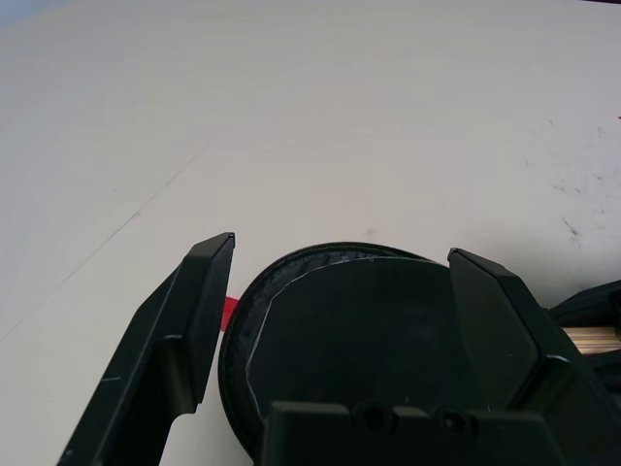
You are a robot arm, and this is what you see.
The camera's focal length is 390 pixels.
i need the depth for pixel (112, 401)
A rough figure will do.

It's about 0.06 metres away.

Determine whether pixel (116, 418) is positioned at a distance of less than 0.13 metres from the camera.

yep

